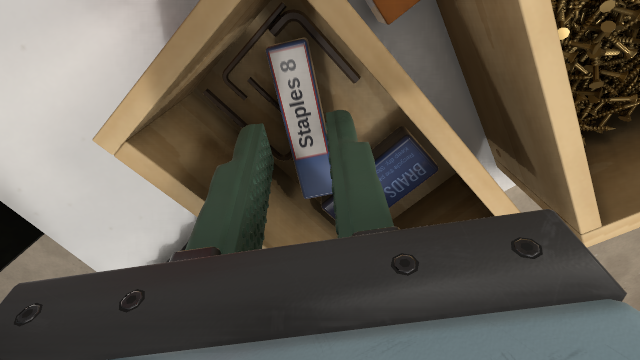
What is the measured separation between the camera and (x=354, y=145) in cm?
11.7

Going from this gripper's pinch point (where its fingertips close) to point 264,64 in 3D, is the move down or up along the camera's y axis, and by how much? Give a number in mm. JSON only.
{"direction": "up", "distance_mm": 46}

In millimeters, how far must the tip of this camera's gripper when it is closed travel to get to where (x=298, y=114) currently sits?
25

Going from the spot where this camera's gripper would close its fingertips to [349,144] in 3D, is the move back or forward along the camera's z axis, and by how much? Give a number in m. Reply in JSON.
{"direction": "back", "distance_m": 0.033}

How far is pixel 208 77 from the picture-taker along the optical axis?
0.637 feet

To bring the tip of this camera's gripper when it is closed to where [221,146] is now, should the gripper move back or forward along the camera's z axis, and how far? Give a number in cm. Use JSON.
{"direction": "forward", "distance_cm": 2.9}

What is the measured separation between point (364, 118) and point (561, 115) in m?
0.103

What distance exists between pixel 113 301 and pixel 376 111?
0.170 metres

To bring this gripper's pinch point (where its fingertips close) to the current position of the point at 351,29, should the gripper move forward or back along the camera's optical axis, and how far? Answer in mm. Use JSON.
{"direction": "back", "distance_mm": 41}

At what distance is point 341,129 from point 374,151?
8.3cm

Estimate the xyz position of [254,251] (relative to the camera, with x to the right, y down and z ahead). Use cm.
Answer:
(-1.3, 1.4, 6.8)

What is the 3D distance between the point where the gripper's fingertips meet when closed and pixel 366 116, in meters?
0.069

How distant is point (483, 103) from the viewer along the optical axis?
7.48 inches

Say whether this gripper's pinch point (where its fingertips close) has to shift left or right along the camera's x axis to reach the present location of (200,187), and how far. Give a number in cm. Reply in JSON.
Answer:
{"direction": "left", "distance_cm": 4.1}

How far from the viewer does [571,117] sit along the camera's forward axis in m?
0.125

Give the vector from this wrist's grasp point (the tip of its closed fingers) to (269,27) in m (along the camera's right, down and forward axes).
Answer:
(-0.017, -0.061, 0.029)

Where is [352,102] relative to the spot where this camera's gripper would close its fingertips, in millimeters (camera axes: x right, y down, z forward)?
(29, -27, 50)

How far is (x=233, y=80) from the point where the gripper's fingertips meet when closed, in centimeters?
7.0

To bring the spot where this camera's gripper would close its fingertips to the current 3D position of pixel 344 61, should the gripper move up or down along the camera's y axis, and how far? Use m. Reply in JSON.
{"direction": "up", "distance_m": 0.046}

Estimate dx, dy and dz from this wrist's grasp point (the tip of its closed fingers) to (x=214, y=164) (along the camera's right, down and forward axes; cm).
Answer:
(-4.1, 1.1, 1.3)
